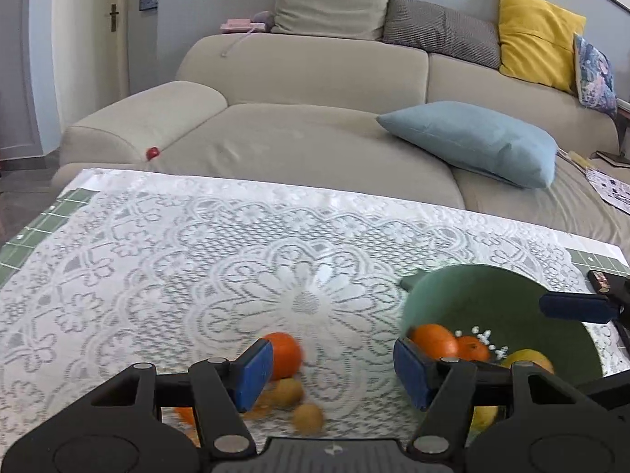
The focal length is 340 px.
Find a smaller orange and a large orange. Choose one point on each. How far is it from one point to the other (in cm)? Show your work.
Smaller orange: at (438, 343), depth ≈ 26.3 cm
Large orange: at (286, 351), depth ≈ 28.1 cm
Gap in the image plane ≈ 12.6 cm
Depth gap = 28.1 - 26.3 = 1.8 cm
Total distance = √(gap in the image plane² + depth gap²) = √(12.6² + 1.8²) = 12.7 cm
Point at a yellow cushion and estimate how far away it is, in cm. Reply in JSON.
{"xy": [536, 30], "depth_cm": 94.7}
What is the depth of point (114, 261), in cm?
38.9
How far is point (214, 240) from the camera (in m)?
0.447
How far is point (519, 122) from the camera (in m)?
0.757
